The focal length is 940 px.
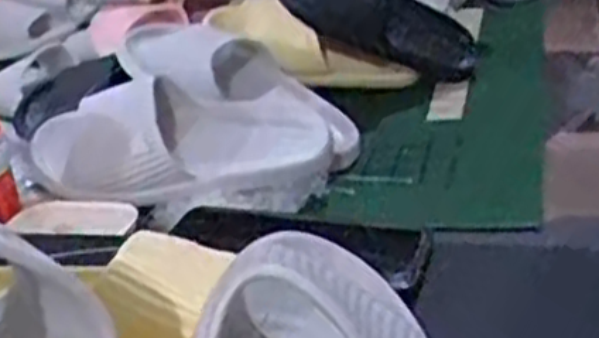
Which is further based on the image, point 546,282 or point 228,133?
point 228,133

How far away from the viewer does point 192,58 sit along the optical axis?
3.250 feet

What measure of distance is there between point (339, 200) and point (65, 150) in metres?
0.266

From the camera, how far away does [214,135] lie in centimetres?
99.3

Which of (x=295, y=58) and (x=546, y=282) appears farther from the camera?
(x=295, y=58)

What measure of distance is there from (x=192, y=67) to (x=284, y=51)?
0.676ft

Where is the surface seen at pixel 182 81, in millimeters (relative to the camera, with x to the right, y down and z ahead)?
(-123, -93, 993)

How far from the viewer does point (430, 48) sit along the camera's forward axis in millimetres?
1178

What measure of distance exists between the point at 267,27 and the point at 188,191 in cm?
35.7

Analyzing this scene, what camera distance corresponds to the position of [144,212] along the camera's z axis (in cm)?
88.0

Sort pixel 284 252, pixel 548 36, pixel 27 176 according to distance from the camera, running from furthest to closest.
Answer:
pixel 548 36
pixel 27 176
pixel 284 252

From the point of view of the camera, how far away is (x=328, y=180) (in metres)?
0.915

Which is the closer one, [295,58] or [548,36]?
[295,58]

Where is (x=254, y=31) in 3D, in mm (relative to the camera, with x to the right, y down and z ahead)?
(-56, -171, 1170)

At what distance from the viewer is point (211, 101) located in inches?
38.71

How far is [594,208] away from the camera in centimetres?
107.0

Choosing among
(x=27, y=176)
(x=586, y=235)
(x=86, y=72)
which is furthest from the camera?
(x=86, y=72)

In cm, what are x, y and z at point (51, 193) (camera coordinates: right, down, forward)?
(-23.8, 2.3, 90.7)

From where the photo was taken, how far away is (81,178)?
2.897ft

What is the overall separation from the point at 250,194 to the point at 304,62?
0.339 meters

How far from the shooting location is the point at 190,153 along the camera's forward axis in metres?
1.017

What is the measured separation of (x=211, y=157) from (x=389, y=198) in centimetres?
21.0

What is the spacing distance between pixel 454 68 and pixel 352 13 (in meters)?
0.148
